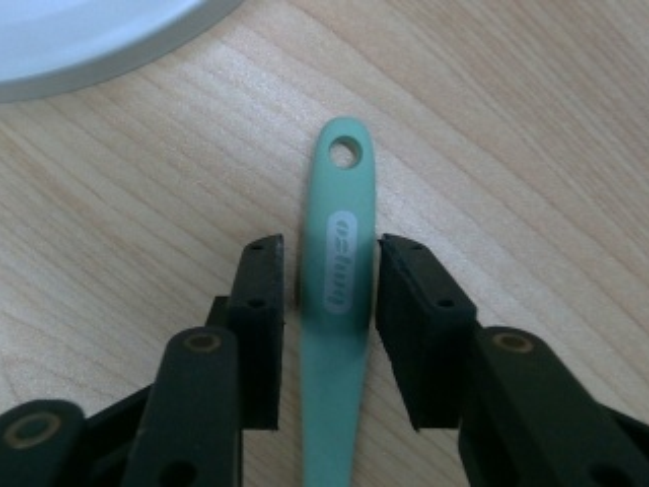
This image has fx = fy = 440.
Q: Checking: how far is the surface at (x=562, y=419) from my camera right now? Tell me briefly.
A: Depth: 5.5 cm.
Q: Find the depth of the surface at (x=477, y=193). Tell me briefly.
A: Depth: 11.8 cm.
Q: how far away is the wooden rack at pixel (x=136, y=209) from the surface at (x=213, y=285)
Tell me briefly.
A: I can't answer that: there isn't a wooden rack in the photo.
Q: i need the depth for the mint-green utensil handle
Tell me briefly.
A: 9.2 cm from the camera.
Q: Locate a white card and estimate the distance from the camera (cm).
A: No white card in view, so I can't say.
